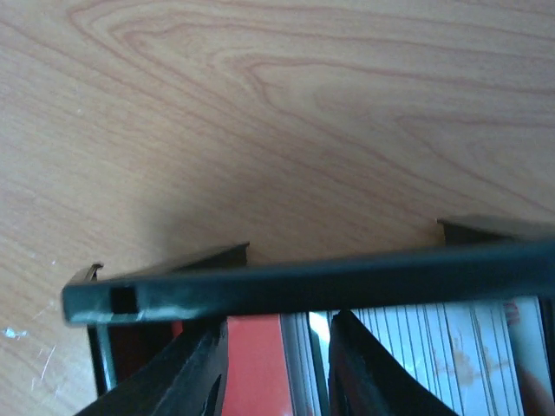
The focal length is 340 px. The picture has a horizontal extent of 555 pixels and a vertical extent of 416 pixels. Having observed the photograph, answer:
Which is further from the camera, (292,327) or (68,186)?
(68,186)

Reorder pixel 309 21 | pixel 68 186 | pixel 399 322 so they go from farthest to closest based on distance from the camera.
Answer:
pixel 68 186 → pixel 309 21 → pixel 399 322

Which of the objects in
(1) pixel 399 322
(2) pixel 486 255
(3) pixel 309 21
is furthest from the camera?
(3) pixel 309 21

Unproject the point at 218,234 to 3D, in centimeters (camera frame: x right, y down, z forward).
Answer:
(-2.7, 1.3, 15.3)

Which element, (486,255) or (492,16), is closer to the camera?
(486,255)

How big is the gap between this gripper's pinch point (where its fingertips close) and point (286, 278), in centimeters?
3.3

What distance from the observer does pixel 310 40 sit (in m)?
0.144

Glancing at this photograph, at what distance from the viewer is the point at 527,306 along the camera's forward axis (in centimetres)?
11.8

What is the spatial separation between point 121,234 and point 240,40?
106mm

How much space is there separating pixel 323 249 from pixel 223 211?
4.7cm

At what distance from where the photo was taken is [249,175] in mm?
150

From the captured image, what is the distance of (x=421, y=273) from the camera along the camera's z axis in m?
0.063

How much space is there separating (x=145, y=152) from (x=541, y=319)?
0.173 metres

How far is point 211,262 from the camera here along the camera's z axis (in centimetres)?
11.1

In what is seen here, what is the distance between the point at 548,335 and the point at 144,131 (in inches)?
7.16

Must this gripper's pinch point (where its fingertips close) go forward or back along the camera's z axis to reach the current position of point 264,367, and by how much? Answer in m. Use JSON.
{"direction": "forward", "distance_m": 0.033}

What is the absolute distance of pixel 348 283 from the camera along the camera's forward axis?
66mm

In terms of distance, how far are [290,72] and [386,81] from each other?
0.040 m

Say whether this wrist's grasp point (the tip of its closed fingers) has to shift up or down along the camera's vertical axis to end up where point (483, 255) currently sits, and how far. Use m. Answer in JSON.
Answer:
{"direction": "up", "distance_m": 0.024}

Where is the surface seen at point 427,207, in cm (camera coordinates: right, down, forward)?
(6.0, 0.0, 13.5)

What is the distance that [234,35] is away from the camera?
0.151m

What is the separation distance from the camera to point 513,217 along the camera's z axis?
128 millimetres

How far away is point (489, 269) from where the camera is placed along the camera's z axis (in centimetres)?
6.1

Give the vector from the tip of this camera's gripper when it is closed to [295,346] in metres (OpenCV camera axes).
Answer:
(0.005, 0.021, 0.033)

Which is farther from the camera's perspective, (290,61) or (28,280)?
(28,280)

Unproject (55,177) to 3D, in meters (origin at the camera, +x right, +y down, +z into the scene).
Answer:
(-0.113, -0.015, 0.171)

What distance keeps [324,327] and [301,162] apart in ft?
0.220
